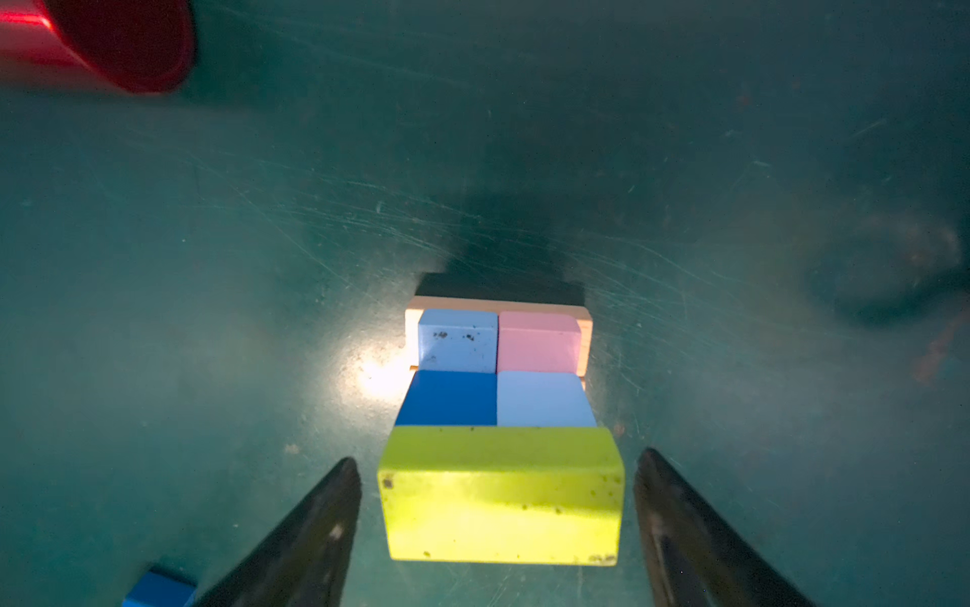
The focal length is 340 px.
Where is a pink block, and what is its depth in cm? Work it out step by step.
Location: (537, 338)
Edge pixels: (498, 341), (580, 344)
Size in the image = sqrt((580 - 498)**2 + (344 - 341)**2) = 82 px
True size ~ 2.9 cm
Depth = focal length * true size / size in the image = 340 * 2.9 / 82 = 12.0 cm
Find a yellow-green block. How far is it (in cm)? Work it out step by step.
Location: (486, 494)
Edge pixels: (380, 490), (623, 497)
Size in the image = sqrt((623 - 380)**2 + (497 - 490)**2) = 243 px
True size ~ 5.9 cm
Depth = focal length * true size / size in the image = 340 * 5.9 / 243 = 8.3 cm
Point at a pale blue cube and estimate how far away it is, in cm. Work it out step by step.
Location: (456, 334)
Edge pixels: (418, 339), (497, 342)
Size in the image = sqrt((497 - 418)**2 + (342 - 339)**2) = 79 px
True size ~ 2.8 cm
Depth = focal length * true size / size in the image = 340 * 2.8 / 79 = 12.1 cm
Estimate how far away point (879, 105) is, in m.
0.12
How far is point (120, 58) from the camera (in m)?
0.10
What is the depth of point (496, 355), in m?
0.12
